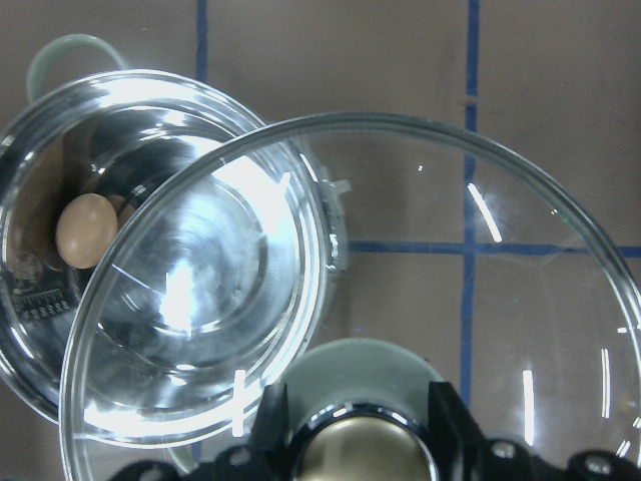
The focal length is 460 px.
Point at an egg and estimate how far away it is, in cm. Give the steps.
Pixel: (87, 222)
Opposite edges: (65, 262), (104, 198)
Apparent size = sqrt((104 - 65)^2 + (262 - 198)^2) = 75 px
Physical size: about 5.6 cm
Distance from the camera = focal length * physical size / apparent size = 460 * 5.6 / 75 = 34.3 cm
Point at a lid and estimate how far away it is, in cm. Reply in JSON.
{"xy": [479, 270], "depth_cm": 41.2}
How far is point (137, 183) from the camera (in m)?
0.376
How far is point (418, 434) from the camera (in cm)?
12.9
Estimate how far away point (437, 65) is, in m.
0.408
